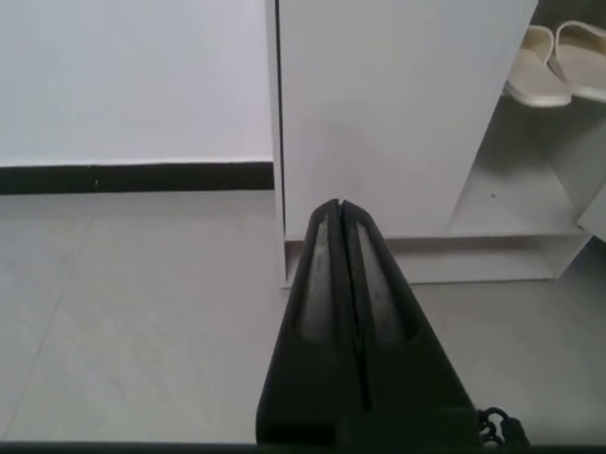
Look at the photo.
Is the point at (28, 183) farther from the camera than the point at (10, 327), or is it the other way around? The point at (28, 183)
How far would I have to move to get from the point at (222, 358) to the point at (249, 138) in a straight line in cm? 36.8 cm
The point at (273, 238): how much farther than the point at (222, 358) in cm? 13.6 cm
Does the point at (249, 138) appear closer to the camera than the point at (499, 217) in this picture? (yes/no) No
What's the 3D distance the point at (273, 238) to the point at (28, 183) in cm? 45.4 cm
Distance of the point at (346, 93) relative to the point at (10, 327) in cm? 58.4 cm
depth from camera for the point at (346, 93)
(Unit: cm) 41.4 cm
